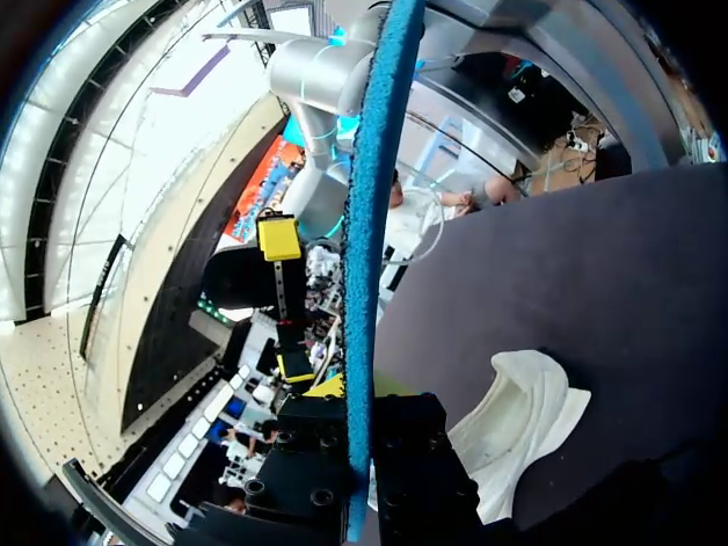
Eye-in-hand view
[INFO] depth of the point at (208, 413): 180.6 in
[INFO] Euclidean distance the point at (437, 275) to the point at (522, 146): 59.9 in
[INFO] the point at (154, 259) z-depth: 159.6 in
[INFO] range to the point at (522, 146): 54.6 in
